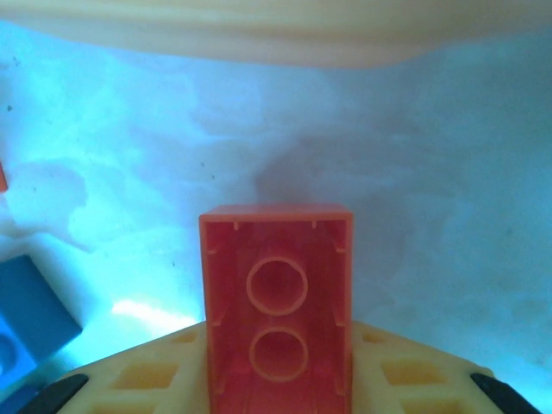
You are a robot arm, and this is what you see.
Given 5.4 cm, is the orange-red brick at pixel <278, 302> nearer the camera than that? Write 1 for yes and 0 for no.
0
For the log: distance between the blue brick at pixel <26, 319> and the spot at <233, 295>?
Around 0.064 m
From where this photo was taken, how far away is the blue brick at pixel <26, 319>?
Around 0.097 m
